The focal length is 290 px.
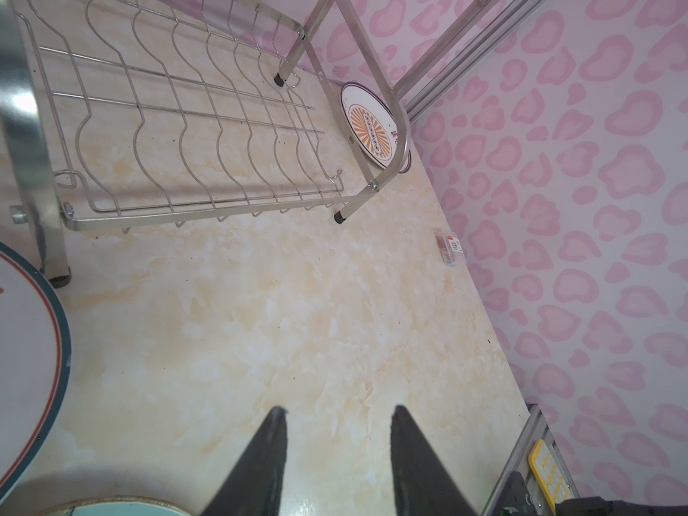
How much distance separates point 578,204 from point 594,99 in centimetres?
18.1

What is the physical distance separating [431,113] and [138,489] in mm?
849

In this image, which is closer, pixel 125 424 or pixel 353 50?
pixel 125 424

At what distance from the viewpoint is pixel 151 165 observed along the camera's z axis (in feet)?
0.885

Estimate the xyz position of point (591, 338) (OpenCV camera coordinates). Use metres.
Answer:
(0.492, 0.150, 0.586)

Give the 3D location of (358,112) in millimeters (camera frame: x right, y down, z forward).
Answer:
(28, -274, 585)

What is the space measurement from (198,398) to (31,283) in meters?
0.131

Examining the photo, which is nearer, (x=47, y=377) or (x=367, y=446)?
(x=47, y=377)

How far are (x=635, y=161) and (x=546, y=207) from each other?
0.471ft

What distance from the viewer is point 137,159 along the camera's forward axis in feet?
0.857

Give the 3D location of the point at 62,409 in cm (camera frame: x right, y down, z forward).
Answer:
(-17.7, 8.9, 17.6)

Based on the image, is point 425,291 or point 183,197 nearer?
point 183,197

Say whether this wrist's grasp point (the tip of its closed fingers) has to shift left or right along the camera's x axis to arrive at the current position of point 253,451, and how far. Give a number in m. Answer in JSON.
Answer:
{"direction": "left", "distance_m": 0.020}

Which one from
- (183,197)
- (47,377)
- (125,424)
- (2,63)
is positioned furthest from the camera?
(183,197)

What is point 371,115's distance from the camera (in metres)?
0.620

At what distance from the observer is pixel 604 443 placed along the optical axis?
582 millimetres

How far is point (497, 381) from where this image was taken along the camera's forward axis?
562mm

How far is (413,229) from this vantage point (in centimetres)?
56.9

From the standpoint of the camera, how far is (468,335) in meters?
0.556

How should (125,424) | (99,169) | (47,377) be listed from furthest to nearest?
(99,169) > (125,424) > (47,377)

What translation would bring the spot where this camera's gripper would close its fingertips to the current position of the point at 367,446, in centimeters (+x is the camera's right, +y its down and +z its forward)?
(2.9, 14.2, 22.1)

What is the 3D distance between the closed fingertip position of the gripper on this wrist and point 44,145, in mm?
148

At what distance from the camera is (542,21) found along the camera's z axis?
0.597 m

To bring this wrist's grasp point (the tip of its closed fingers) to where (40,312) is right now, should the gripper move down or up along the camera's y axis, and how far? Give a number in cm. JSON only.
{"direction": "up", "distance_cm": 1.9}

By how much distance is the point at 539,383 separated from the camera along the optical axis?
0.651 metres

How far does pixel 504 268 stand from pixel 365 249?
417mm

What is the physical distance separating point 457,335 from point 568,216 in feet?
1.094
